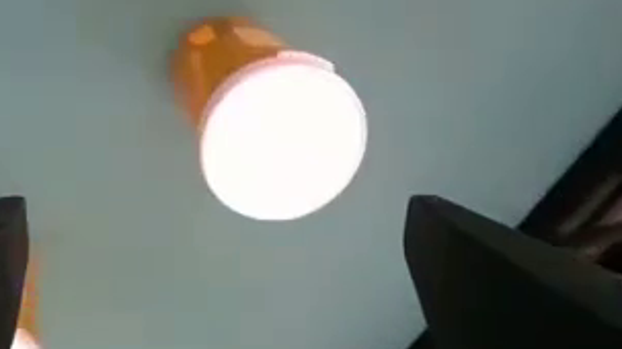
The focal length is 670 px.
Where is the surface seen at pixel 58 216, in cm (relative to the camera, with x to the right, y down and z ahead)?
(-9.4, 1.6, 23.7)

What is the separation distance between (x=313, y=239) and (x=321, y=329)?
4.6 centimetres

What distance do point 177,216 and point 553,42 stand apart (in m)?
0.160

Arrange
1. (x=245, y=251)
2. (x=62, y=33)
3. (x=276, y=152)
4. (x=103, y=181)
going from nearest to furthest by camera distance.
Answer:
(x=276, y=152) < (x=62, y=33) < (x=103, y=181) < (x=245, y=251)

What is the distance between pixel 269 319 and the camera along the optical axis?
0.950 ft

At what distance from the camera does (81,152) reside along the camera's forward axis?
0.230m

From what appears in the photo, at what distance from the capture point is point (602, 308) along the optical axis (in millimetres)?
77

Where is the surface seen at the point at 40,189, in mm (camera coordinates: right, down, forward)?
(-98, 6, 230)

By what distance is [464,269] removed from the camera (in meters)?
0.097

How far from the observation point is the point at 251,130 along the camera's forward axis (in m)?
0.180

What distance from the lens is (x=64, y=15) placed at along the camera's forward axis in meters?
0.208

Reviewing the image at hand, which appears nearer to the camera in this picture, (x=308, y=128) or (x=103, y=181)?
(x=308, y=128)

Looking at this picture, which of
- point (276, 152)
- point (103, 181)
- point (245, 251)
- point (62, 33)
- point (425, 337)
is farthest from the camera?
point (425, 337)

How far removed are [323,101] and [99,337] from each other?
0.149 meters

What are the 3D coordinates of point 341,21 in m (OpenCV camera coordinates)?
(0.010, -0.055, 0.243)

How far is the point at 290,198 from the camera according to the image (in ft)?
0.629

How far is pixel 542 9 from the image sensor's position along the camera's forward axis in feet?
0.883

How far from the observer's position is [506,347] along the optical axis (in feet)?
0.296

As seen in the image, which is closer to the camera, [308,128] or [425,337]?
[308,128]

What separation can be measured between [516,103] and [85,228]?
0.176 m

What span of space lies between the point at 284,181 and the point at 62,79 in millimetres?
89

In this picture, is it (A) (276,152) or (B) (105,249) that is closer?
(A) (276,152)

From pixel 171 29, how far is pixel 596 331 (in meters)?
0.178
